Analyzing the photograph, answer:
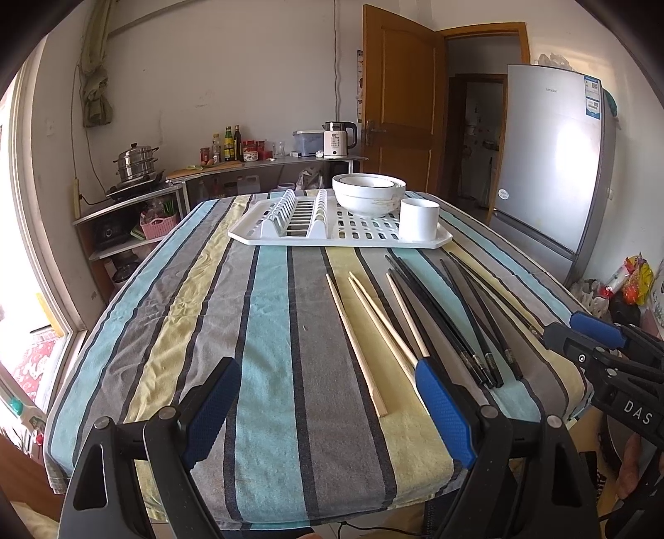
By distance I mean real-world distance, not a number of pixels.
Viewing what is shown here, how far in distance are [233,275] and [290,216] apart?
221 mm

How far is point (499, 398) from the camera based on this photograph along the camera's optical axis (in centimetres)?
17.1

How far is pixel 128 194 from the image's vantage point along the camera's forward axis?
100.2cm

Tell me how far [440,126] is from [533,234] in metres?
1.35

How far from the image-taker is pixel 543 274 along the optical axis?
35.7 cm

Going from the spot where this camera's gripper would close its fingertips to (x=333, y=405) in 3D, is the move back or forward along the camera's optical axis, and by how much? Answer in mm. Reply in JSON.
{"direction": "forward", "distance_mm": 48}

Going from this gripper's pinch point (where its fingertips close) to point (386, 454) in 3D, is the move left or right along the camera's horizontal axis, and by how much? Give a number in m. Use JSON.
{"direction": "right", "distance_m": 0.039}

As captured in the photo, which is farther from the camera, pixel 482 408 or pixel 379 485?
pixel 379 485

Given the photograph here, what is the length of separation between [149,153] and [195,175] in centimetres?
41.6

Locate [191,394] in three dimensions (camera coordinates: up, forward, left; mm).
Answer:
(-37, 76, 49)

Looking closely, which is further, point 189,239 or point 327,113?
point 327,113

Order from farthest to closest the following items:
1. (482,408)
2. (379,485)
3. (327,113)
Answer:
(327,113) → (379,485) → (482,408)

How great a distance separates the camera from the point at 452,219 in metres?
0.56

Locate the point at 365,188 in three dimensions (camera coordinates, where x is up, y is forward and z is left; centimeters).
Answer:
(18.9, 44.5, -6.7)

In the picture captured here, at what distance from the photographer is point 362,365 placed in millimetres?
210

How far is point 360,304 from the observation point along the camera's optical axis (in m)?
0.28

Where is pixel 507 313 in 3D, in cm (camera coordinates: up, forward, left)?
(-3.0, 27.0, -23.0)

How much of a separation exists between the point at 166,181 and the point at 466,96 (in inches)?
144.43

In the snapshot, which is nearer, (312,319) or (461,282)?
(312,319)

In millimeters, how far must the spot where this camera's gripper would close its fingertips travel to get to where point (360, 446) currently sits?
77

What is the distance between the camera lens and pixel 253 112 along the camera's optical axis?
4.593 feet

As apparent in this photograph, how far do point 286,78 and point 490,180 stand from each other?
3448 millimetres

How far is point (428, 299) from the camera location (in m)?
0.29

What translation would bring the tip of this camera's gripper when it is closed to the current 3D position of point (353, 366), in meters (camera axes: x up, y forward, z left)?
(-0.030, 0.080, -0.021)

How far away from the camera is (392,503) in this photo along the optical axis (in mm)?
126

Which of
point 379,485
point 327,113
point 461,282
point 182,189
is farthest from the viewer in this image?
point 327,113

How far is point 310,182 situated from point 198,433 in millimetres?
1855
